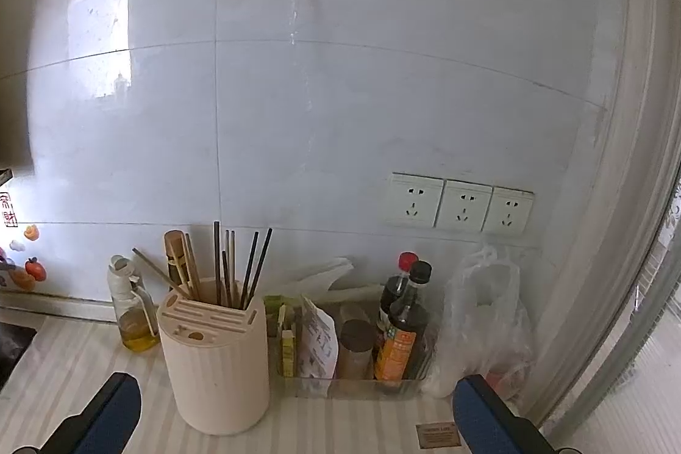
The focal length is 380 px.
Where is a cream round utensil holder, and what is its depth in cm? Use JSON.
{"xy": [215, 348], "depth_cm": 43.5}
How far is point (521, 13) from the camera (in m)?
0.384
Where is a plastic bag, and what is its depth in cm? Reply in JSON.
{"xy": [486, 332], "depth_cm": 53.0}
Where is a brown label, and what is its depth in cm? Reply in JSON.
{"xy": [439, 434], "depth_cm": 55.4}
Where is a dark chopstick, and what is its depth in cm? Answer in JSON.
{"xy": [269, 230], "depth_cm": 60.8}
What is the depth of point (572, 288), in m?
0.511
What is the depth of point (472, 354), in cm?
54.3
